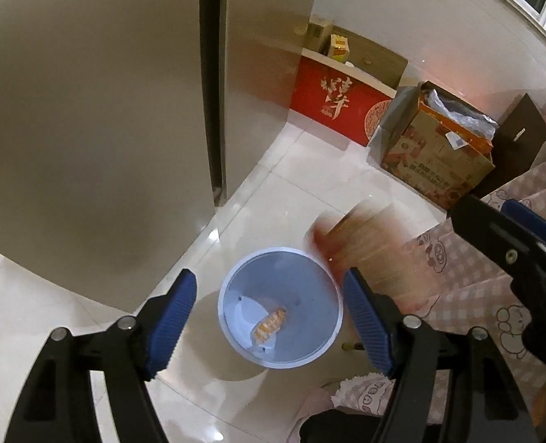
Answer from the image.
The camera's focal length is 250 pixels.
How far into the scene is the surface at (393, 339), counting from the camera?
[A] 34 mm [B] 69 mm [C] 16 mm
[B] 69 mm

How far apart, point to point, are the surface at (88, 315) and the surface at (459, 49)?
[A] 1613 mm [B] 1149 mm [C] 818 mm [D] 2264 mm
[A] 1613 mm

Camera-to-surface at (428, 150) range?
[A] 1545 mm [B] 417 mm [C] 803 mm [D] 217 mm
[C] 803 mm

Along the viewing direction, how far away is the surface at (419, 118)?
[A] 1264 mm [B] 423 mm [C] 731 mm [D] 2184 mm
[C] 731 mm

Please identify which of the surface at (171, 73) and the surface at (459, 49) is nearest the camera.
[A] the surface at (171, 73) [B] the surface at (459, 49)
[A] the surface at (171, 73)

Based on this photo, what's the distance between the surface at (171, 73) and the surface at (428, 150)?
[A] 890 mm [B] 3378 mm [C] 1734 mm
[A] 890 mm

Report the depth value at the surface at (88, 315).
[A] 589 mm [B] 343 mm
[A] 589 mm

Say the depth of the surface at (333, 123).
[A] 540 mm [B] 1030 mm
[B] 1030 mm

